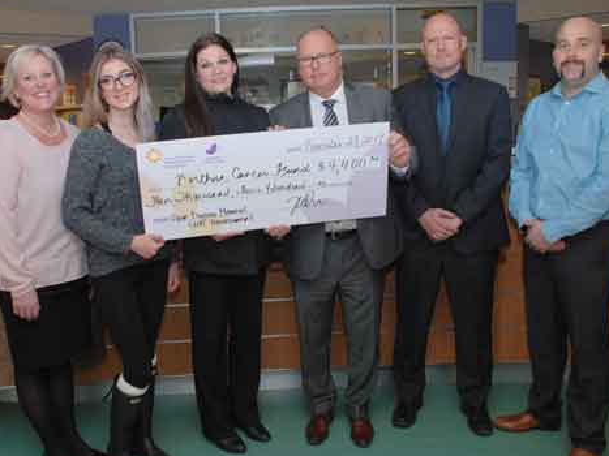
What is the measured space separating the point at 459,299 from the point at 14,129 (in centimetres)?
182

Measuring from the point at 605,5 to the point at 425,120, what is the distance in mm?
9868

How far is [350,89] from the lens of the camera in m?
2.58

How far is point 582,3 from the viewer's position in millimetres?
10979

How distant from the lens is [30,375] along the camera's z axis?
2369 mm

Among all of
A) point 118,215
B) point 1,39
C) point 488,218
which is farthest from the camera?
point 1,39

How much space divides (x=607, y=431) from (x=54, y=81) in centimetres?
262

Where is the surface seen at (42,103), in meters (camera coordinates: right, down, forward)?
(-0.90, -0.43, 2.18)

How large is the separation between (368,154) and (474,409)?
1234mm

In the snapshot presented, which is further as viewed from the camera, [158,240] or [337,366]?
[337,366]

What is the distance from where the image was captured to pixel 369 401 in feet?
9.78

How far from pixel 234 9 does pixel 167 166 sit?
7504 mm

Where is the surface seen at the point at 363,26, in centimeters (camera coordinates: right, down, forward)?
(84, -289, 935)

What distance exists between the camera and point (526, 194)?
8.40 feet

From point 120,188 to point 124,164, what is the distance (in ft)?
0.27

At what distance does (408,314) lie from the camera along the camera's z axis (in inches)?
110

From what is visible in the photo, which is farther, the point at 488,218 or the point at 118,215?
the point at 488,218

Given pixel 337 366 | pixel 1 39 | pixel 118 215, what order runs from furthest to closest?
pixel 1 39 > pixel 337 366 > pixel 118 215

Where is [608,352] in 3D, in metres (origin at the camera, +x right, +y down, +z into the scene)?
(1.13, 0.46, 2.47)

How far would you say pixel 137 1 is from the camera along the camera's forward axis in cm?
966

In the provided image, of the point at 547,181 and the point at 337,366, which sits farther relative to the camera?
the point at 337,366

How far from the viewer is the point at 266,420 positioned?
2.96 meters

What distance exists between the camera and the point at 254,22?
30.3ft
